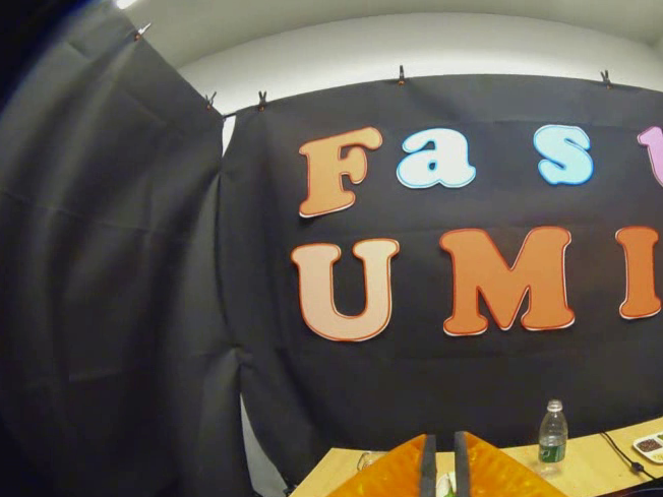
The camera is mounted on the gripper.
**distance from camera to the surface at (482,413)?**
691 millimeters

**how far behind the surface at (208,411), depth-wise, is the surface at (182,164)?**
189 millimeters

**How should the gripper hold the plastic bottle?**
Gently around its body, keeping it upright.

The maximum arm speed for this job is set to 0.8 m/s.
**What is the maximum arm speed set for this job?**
0.8 m/s

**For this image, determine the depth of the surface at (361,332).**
856 millimeters

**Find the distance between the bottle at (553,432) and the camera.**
419 millimeters

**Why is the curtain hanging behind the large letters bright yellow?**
The curtain behind the letters is black, not yellow.

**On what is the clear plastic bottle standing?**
The bottle is standing on the light wooden table.

